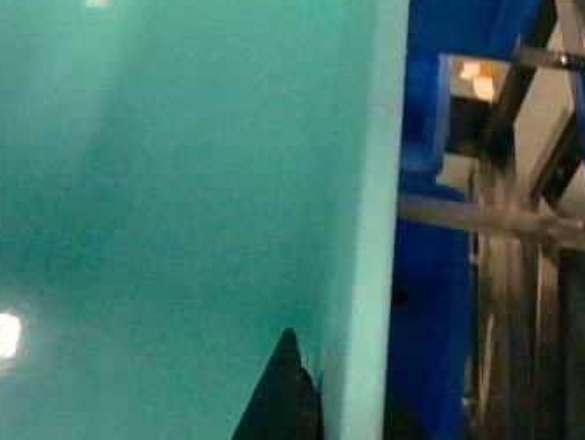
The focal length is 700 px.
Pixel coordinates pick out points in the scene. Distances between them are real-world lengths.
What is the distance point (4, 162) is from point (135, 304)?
5.9 cm

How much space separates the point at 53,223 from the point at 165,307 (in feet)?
0.133

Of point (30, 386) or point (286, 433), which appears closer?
point (286, 433)

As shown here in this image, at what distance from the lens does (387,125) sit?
81 mm

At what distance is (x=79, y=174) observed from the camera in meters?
0.195

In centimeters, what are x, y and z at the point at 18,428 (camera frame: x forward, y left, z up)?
(17.2, 6.8, -5.2)

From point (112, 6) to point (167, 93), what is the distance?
0.118ft

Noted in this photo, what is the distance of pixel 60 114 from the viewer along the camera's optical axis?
20.1 cm

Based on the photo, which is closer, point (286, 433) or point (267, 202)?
point (286, 433)

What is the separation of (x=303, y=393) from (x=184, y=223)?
11.3 centimetres

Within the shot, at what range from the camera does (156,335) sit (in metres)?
0.179

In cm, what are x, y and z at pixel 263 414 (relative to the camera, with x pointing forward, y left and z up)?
(7.9, 0.3, -2.2)

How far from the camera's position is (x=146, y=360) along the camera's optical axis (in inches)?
6.98

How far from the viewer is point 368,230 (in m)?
0.080

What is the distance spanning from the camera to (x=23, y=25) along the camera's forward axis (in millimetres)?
210

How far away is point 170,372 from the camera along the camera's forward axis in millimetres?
176

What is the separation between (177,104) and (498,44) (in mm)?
514

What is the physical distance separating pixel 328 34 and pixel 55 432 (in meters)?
0.131

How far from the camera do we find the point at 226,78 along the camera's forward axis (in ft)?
0.663

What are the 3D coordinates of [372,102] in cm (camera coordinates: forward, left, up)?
(8.2, -0.9, 1.4)
